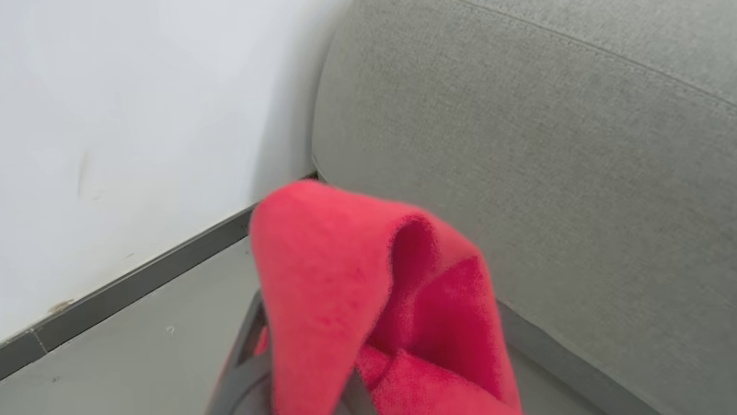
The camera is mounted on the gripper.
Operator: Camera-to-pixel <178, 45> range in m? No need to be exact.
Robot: roughly 0.37 m
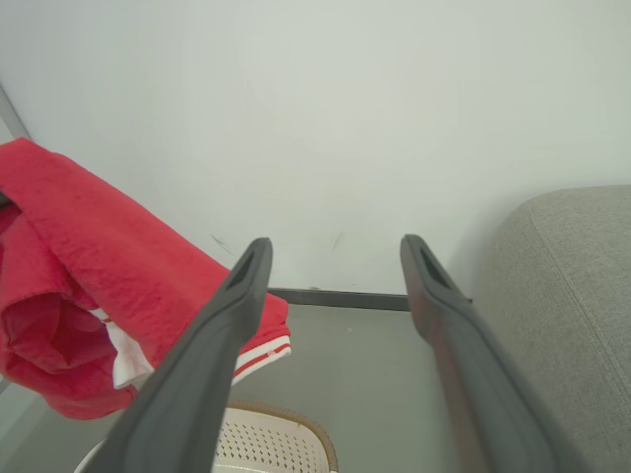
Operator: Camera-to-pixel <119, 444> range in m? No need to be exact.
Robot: roughly 0.05 m
